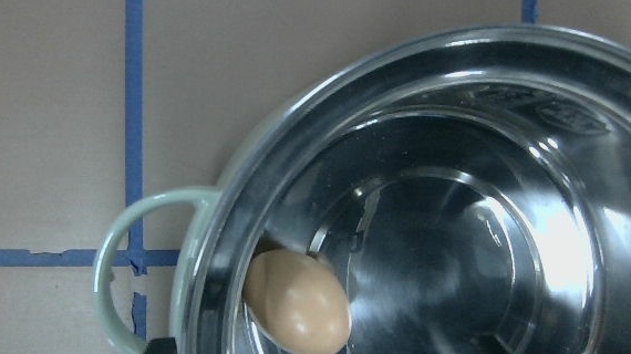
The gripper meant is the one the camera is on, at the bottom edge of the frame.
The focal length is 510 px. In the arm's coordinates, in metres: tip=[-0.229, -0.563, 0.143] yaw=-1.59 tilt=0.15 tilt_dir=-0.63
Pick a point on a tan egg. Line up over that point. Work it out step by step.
Tan egg: at (295, 297)
Going straight down, the gripper lands at: (293, 295)
Offset right in the picture: about 0.001 m
Offset up in the picture: about 0.000 m
Picture right, in the arm's axes = (cos(yaw), sin(yaw)) = (cos(-1.59), sin(-1.59)) = (-0.019, -1.000)
Picture up, in the arm's axes = (-sin(yaw), cos(yaw)) = (1.000, -0.019)
Move = offset right * picture right + offset up * picture up = 0.001 * (-0.019, -1.000) + 0.000 * (1.000, -0.019) = (0.000, -0.001) m
Goal = tip + move = (-0.229, -0.563) + (0.000, -0.001) = (-0.229, -0.564) m
Length of the move = sqrt(0.000^2 + (-0.001)^2) = 0.001 m
Lined up before moving (within 0.02 m)? 0.001 < 0.02, so yes
